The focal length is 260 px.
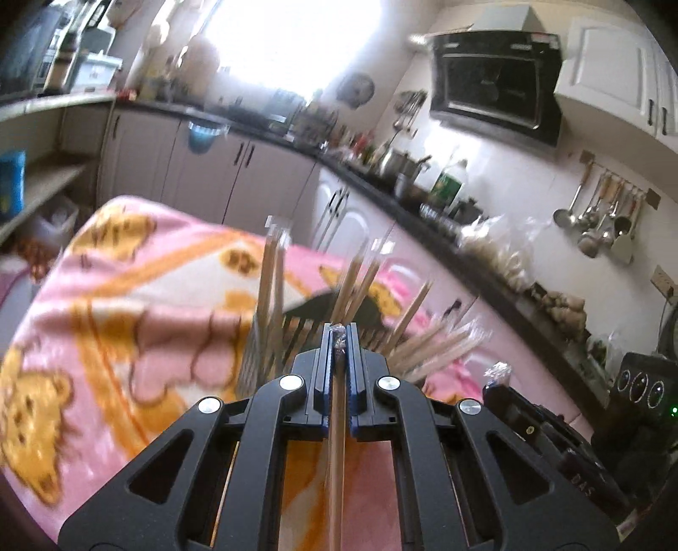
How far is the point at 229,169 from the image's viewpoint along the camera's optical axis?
4.134ft

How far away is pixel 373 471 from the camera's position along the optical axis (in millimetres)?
238

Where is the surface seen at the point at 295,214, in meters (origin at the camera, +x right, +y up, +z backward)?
(-0.258, 0.338, -1.557)

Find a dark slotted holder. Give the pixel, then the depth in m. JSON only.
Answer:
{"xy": [254, 360], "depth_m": 0.223}

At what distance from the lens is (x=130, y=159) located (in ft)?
3.170

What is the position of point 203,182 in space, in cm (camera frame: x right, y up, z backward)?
(-73.7, 48.2, -123.8)

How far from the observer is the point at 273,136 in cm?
127.1

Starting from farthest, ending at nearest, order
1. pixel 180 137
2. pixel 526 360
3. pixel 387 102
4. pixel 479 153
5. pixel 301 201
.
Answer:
pixel 387 102
pixel 301 201
pixel 479 153
pixel 180 137
pixel 526 360

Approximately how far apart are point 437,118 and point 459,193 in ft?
1.894

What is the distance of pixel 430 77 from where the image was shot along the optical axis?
1.489 metres

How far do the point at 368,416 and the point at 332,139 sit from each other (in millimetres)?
1980

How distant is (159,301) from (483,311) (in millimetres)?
642

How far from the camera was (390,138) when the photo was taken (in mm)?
1767

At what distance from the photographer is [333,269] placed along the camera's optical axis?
2.085 feet

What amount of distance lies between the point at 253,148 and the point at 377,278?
1.033 meters

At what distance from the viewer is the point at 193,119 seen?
101.6 centimetres

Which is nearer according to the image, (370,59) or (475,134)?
(475,134)

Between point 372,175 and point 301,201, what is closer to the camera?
point 372,175
